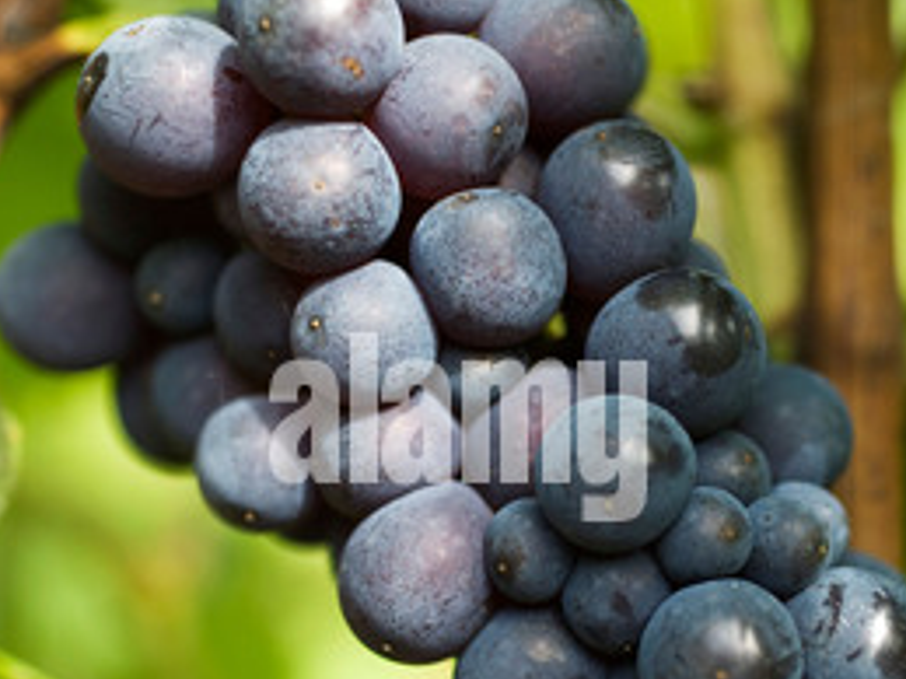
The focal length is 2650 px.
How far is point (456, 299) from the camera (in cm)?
24.4
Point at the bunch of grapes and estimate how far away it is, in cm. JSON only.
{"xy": [477, 348], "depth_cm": 25.1}
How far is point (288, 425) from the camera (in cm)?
25.8
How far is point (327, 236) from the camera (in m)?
0.24
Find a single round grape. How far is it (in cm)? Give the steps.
Pixel: (169, 106)
Endpoints: (85, 75), (257, 138)
Span in the image = √((257 − 85)² + (138 − 75)²) = 183 px
True span ≈ 1.7 cm
Distance from the camera = focal length × true span ÷ span in the image = 2650 × 1.7 ÷ 183 = 24.6 cm
